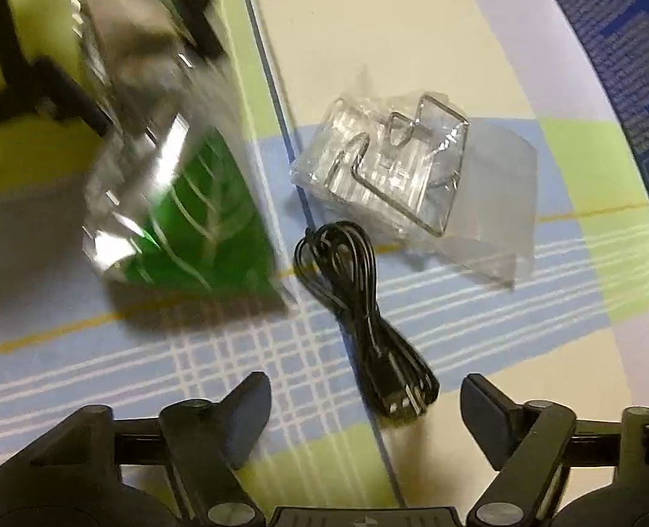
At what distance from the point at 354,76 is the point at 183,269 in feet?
0.475

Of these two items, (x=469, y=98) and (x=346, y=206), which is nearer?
(x=346, y=206)

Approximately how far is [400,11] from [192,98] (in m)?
0.172

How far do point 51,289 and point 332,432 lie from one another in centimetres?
13.0

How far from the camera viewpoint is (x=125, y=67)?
0.137 m

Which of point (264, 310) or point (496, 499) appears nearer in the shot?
point (496, 499)

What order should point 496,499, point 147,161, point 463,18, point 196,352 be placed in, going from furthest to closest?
point 463,18 > point 196,352 > point 147,161 > point 496,499

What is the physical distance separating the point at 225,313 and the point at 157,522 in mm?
131

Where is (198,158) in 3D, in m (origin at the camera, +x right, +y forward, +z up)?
(-0.044, 0.153, 0.037)

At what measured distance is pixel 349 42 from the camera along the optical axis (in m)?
0.238

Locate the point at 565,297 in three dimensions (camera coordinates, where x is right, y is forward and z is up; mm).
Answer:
(137, 236, -19)

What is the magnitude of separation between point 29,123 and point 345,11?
0.603ft

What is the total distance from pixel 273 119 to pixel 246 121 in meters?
0.013

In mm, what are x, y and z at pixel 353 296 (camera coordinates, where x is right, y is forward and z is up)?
(12, 187, -13)

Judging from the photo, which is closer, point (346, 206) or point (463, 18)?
point (346, 206)

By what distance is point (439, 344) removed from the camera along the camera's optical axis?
0.206 m

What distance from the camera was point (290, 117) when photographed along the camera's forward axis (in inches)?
8.43

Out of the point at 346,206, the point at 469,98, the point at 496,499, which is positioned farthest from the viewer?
the point at 469,98

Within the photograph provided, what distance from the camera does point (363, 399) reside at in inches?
7.47

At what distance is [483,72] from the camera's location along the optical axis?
10.36 inches

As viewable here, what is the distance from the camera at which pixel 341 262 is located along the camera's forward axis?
190 mm

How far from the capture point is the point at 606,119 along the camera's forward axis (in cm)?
29.5

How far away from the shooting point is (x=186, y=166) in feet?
0.495
